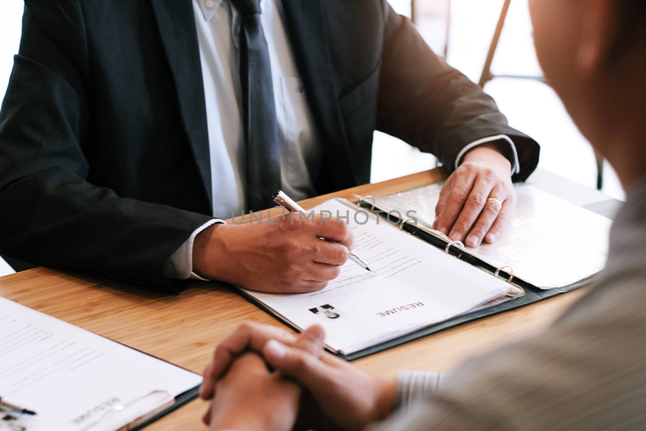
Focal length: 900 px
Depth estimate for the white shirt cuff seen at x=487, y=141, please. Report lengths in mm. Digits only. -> 1219
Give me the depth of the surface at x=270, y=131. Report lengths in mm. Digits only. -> 1193
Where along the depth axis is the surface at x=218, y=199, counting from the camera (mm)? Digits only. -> 1211
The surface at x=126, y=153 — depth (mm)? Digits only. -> 1132
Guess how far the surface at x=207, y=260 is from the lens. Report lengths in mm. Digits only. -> 949
